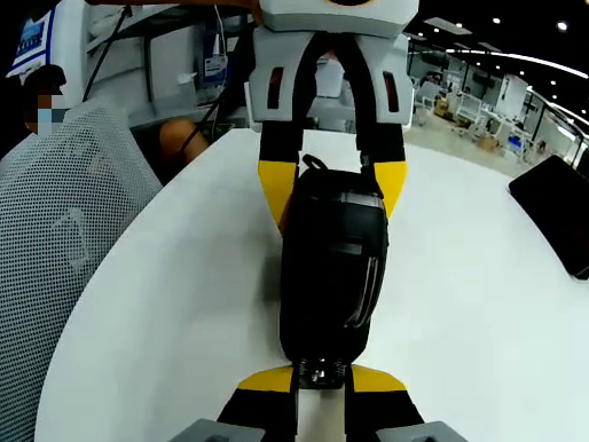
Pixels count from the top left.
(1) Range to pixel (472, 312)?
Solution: I'd say 14.5 cm.
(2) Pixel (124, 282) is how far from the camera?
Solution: 16.5 cm or so.
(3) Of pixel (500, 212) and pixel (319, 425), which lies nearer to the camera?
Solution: I'd say pixel (319, 425).
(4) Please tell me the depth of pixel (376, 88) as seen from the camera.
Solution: I'd say 11.9 cm.
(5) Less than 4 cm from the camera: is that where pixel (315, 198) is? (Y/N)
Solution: N
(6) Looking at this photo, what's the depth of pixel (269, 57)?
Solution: 12.0 cm, roughly.
